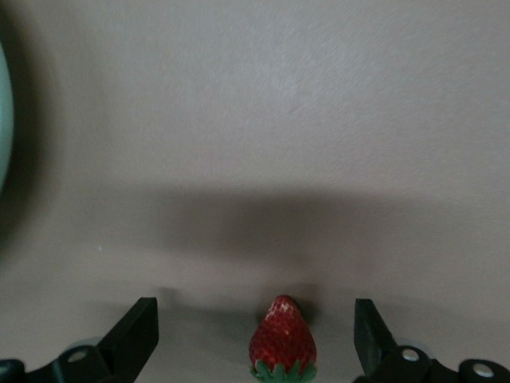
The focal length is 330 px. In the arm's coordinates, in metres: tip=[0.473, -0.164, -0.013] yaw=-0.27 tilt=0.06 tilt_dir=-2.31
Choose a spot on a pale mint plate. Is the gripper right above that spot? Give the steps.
Pale mint plate: at (6, 102)
Spot straight below the gripper: (257, 306)
Offset right in the picture ≈ -0.093 m
Offset up in the picture ≈ 0.099 m
Picture right, in the arm's axes = (cos(yaw), sin(yaw)) = (cos(-0.27), sin(-0.27)) = (0.964, -0.267)
Picture up, in the arm's axes = (-sin(yaw), cos(yaw)) = (0.267, 0.964)
Move = offset right · picture right + offset up · picture up = -0.093 · (0.964, -0.267) + 0.099 · (0.267, 0.964) = (-0.063, 0.120) m
New position = tip + move = (0.473, -0.164) + (-0.063, 0.120) = (0.410, -0.044) m
Length of the move = √((-0.063)² + 0.120²) = 0.136 m
Lined up (within 0.02 m)? 0.136 ≥ 0.02, so no
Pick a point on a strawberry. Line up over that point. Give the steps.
Strawberry: at (281, 349)
Spot straight below the gripper: (257, 306)
Offset right in the picture ≈ 0.013 m
Offset up in the picture ≈ -0.001 m
Picture right, in the arm's axes = (cos(yaw), sin(yaw)) = (cos(-0.27), sin(-0.27)) = (0.964, -0.267)
Picture up, in the arm's axes = (-sin(yaw), cos(yaw)) = (0.267, 0.964)
Move = offset right · picture right + offset up · picture up = 0.013 · (0.964, -0.267) + (-0.001) · (0.267, 0.964) = (0.012, -0.004) m
New position = tip + move = (0.473, -0.164) + (0.012, -0.004) = (0.485, -0.168) m
Length of the move = √(0.012² + (-0.004)²) = 0.013 m
Lined up to begin with (within 0.02 m)? 0.013 < 0.02, so yes
